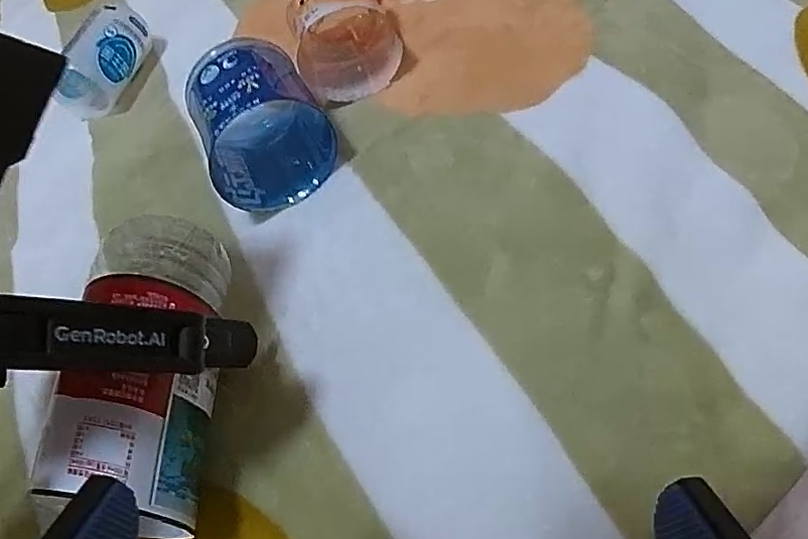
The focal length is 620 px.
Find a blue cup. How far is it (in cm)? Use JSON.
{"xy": [269, 141], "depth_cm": 28.1}
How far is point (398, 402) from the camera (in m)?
0.238
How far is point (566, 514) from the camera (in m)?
0.206
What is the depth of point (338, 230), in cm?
28.8
